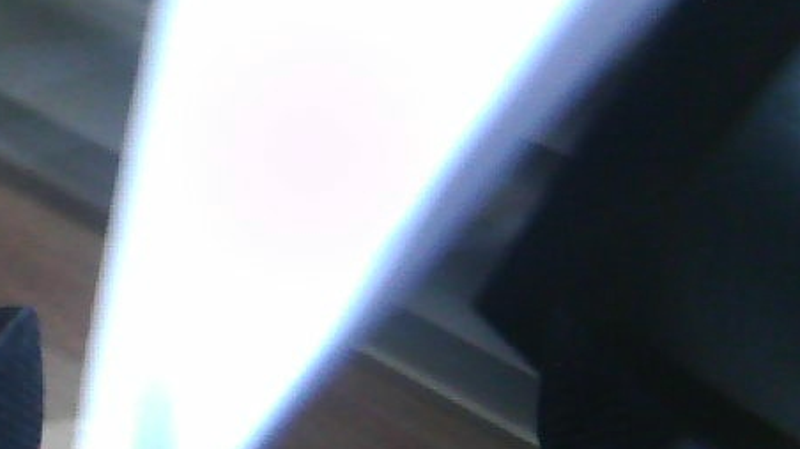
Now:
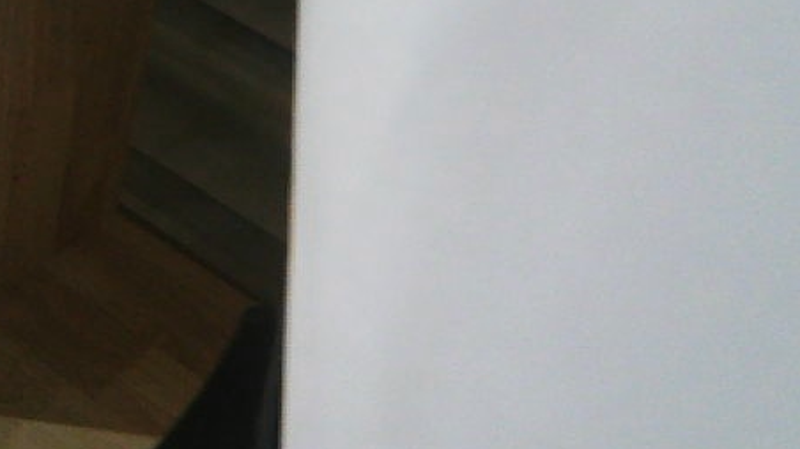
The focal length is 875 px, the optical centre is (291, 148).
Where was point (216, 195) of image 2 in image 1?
[48, 113]
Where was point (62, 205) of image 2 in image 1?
out of view
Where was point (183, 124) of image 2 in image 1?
out of view
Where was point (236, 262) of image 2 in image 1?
[83, 187]
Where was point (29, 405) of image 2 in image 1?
out of view
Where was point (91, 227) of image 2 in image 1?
out of view
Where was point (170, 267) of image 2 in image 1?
out of view
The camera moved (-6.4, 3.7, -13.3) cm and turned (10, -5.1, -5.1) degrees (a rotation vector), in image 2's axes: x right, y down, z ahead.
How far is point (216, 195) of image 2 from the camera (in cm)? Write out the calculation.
Same point in image 1: (48, 113)
Lens distortion: small
Without the rotation = (48, 113) rotated by (-10, 5.1, 5.1) degrees = (126, 248)
Parallax in x = 126 − 216 = -90 px
Pixels from centre = 126 − 291 = -165 px
Depth = (focal length × move right − pixels from centre × move ahead) / parallax = (875 × (-6.4) − (-165) × (-13.3)) / (-90) = (-5600 − 2194.5) / (-90) = -7794.5 / (-90) = 86.6 cm
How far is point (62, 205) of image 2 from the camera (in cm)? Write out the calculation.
Same point in image 1: out of view, so can't triangulate
Estimated depth ≈ 74.7 cm
